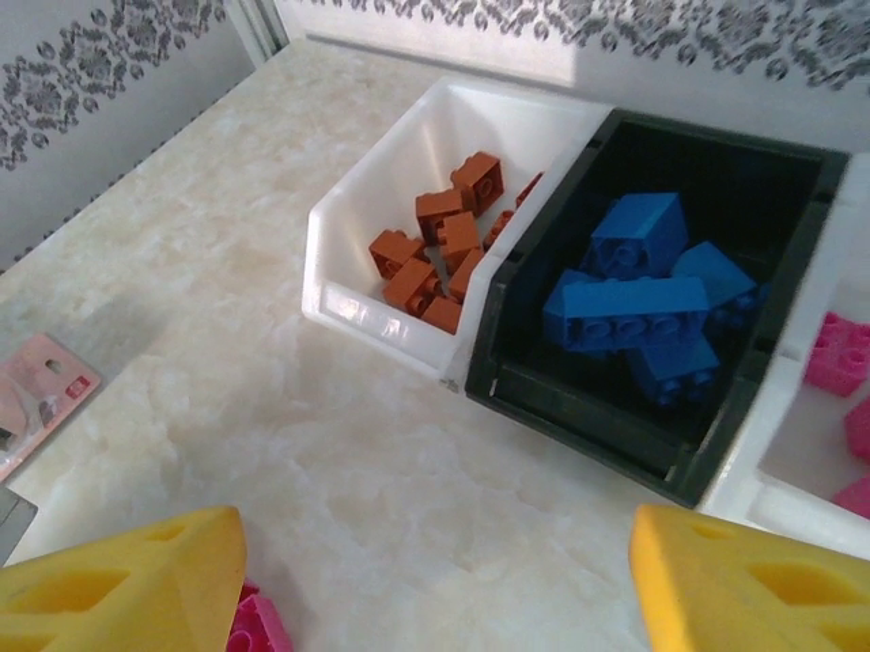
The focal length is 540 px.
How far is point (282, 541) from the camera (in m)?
0.287
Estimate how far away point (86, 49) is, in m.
0.516
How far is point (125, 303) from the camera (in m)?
0.418
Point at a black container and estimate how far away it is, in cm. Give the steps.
Position in the image: (756, 196)
Edge pixels: (569, 445), (726, 133)
Span in pixels = √((726 - 569)² + (445 - 133)²) = 349 px
Physical span ≈ 18.2 cm
Distance from the camera = focal length × physical span / span in pixels = 540 × 18.2 / 349 = 28.2 cm
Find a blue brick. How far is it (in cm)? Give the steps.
Position in the image: (672, 374)
Edge pixels: (670, 346), (679, 400)
Span in pixels = √((679 - 670)² + (400 - 346)²) = 55 px
Physical span ≈ 2.8 cm
Distance from the camera = focal length × physical span / span in pixels = 540 × 2.8 / 55 = 27.5 cm
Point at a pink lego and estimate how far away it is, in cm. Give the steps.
Position in the image: (840, 352)
Edge pixels: (830, 392), (853, 322)
Span in pixels = √((853 - 830)² + (392 - 322)²) = 74 px
Physical span ≈ 3.7 cm
Distance from the camera = focal length × physical span / span in pixels = 540 × 3.7 / 74 = 27.0 cm
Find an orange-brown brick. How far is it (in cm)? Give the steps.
Position in the image: (479, 175)
Edge pixels: (466, 159), (496, 200)
Span in pixels = √((496 - 466)² + (200 - 159)²) = 51 px
Physical span ≈ 3.7 cm
Distance from the camera = focal length × physical span / span in pixels = 540 × 3.7 / 51 = 39.2 cm
